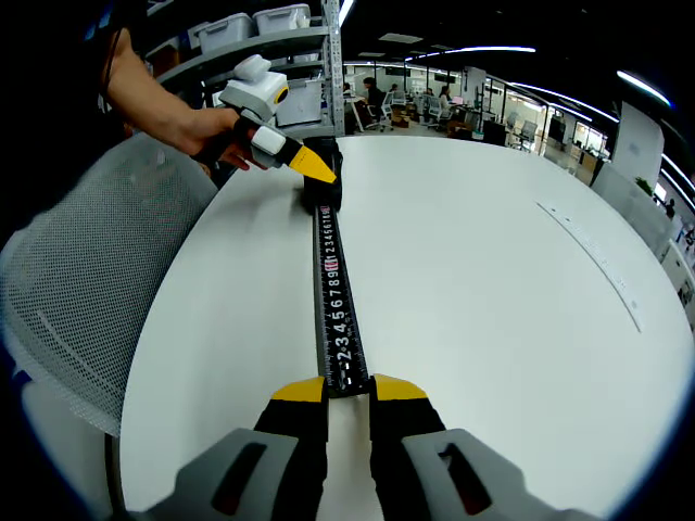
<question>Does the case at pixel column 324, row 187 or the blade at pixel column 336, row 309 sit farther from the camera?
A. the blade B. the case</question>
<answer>B</answer>
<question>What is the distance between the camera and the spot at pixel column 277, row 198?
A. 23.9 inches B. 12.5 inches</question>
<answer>B</answer>
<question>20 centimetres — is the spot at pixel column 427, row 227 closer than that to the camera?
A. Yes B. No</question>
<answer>B</answer>
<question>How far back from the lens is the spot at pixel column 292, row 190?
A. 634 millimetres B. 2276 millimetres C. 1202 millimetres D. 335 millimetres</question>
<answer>D</answer>
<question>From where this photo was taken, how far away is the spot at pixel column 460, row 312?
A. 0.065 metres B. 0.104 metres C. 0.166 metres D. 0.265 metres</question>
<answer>C</answer>
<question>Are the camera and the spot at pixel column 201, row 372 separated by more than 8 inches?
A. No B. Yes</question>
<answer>A</answer>
